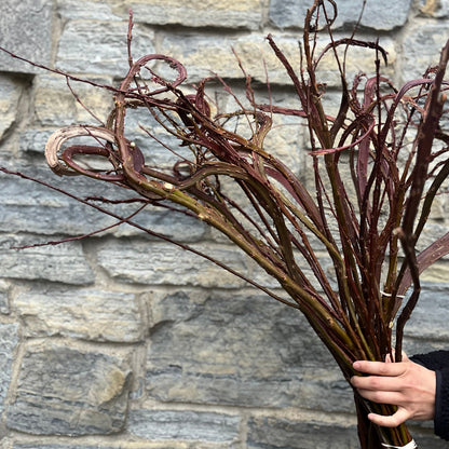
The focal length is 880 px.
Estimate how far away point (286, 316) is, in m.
1.607
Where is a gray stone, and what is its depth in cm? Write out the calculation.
Position in the image: (264, 58)
Edges: (163, 50), (392, 65)
Span in pixels = √((392 − 163)² + (65 − 50)²) = 229 px
Actual span ≈ 41.9 cm
Depth = focal length × actual span ÷ span in pixels = 880 × 41.9 ÷ 229 = 161.0 cm
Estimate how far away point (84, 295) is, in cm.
162.1
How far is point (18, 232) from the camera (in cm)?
161.7
